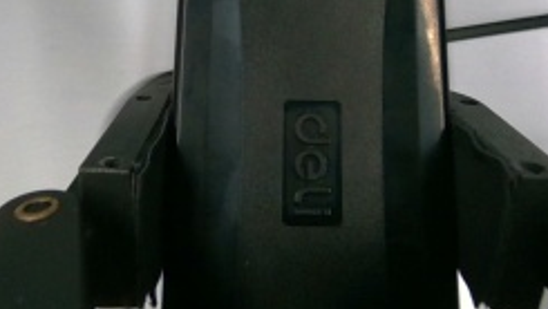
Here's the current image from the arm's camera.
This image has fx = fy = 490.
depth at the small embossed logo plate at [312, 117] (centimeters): 7.7
